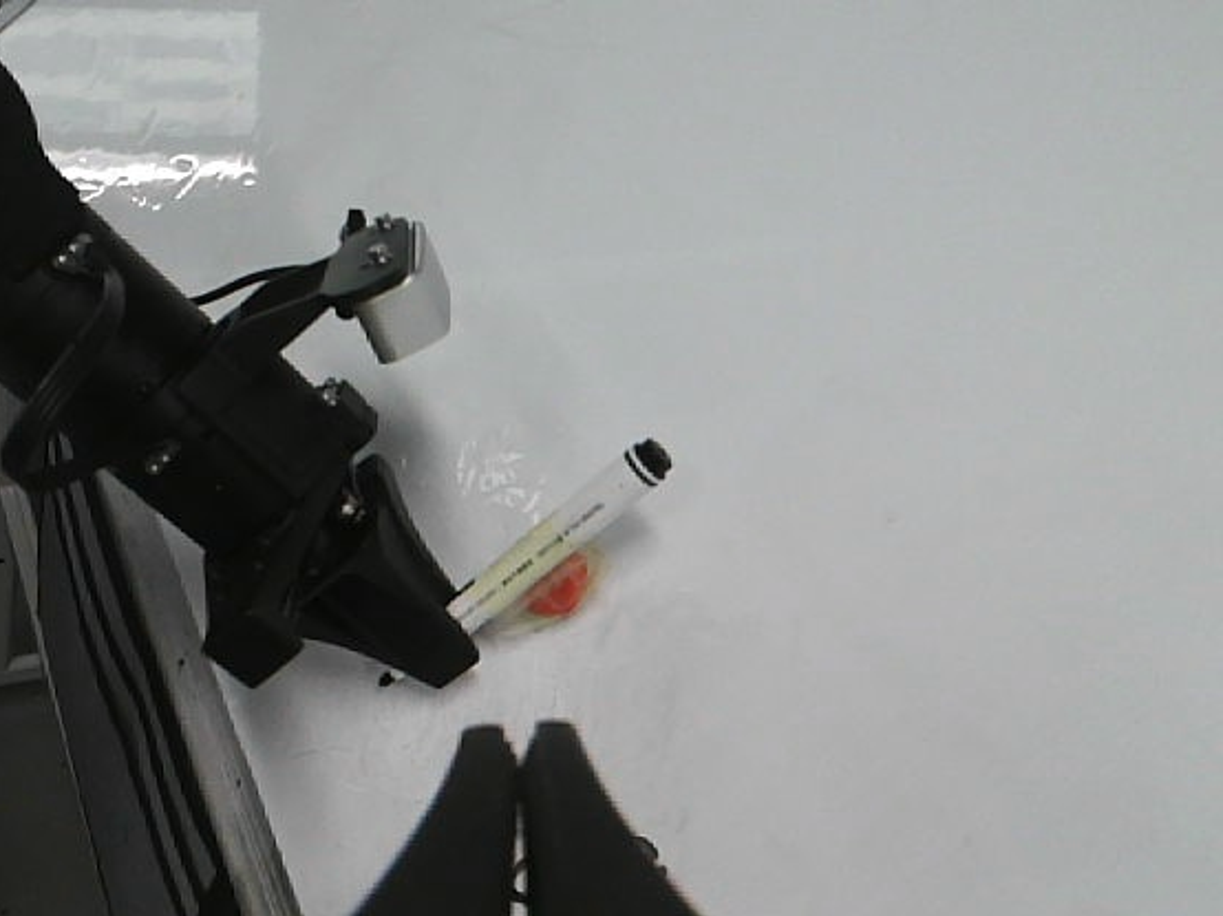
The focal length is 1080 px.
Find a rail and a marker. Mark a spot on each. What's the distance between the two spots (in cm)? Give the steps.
Rail: at (232, 839), depth ≈ 39.3 cm
Marker: at (550, 555), depth ≈ 37.9 cm
Difference in the image plane ≈ 15.5 cm
Depth difference = 39.3 - 37.9 = 1.4 cm
Straight-line distance = √(difference in the image plane² + depth difference²) = √(15.5² + 1.4²) = 15.6 cm
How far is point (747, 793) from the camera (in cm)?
33.5
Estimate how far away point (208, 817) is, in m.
0.402
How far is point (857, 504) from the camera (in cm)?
35.7
